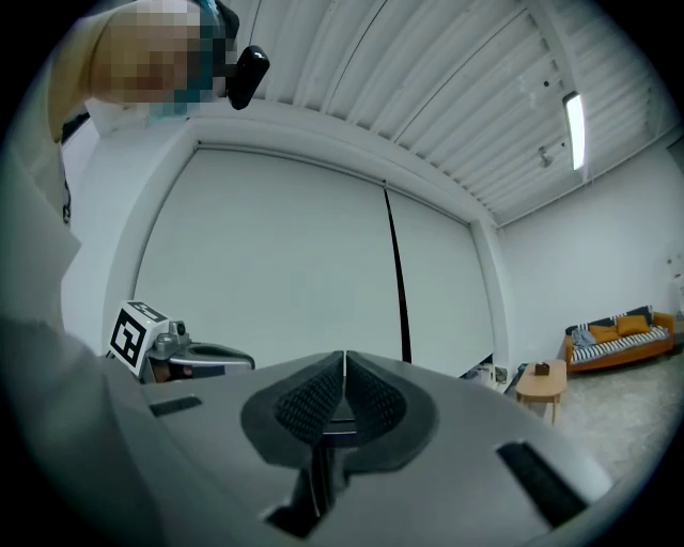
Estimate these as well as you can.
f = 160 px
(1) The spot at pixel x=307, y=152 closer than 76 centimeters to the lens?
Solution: no
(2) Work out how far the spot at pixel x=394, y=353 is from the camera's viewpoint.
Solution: around 108 centimeters
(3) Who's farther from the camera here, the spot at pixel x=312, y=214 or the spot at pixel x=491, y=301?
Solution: the spot at pixel x=491, y=301
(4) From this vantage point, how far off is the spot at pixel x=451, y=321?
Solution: around 139 centimeters
